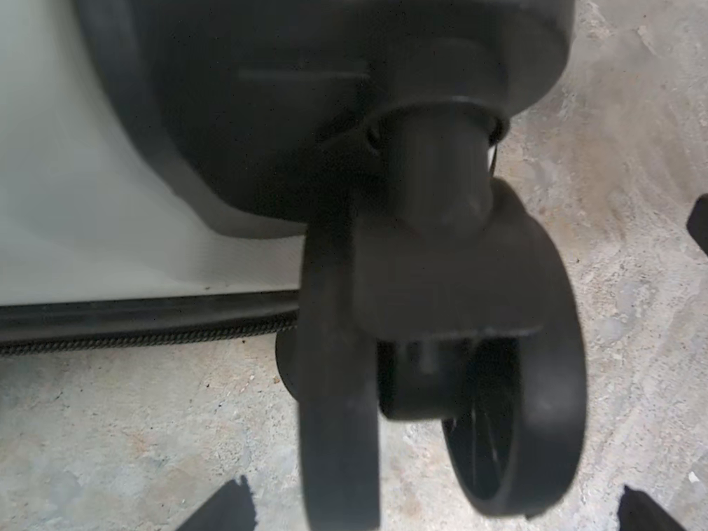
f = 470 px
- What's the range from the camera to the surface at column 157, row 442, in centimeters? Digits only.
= 25.5
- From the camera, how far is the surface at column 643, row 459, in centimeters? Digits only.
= 26.1
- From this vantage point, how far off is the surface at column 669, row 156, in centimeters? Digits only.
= 28.0
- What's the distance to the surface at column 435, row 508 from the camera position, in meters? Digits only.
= 0.255
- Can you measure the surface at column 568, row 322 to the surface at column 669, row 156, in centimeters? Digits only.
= 29.0
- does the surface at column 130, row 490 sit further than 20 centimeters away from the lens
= yes
